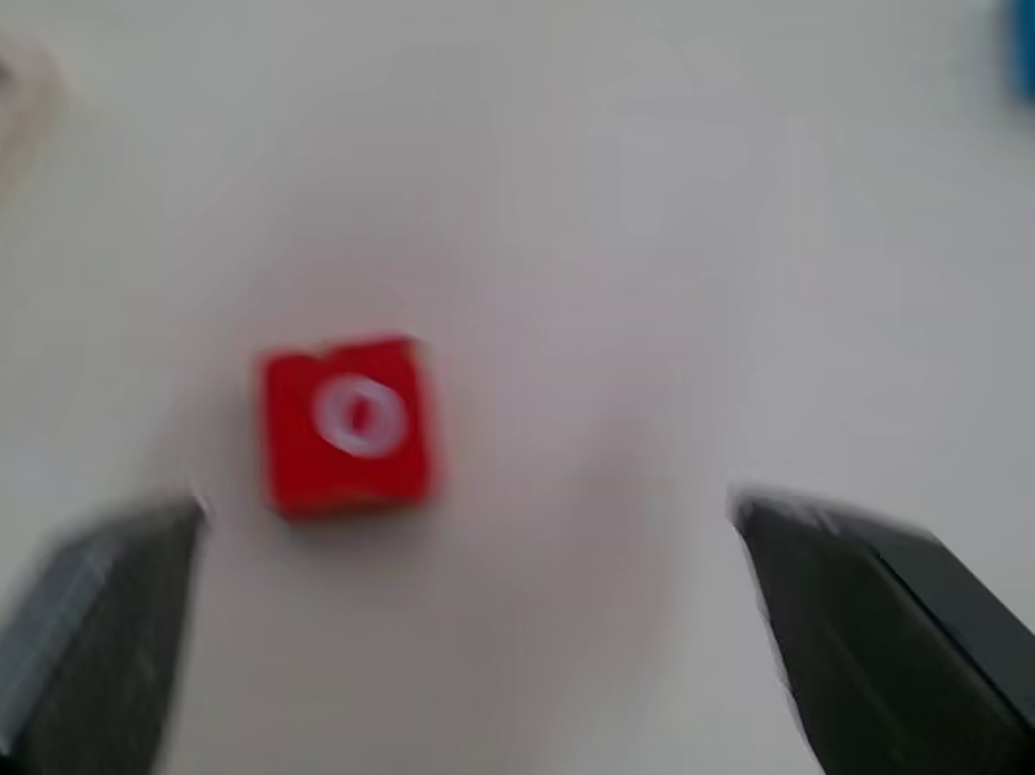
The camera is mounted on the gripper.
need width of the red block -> 1.2 inches
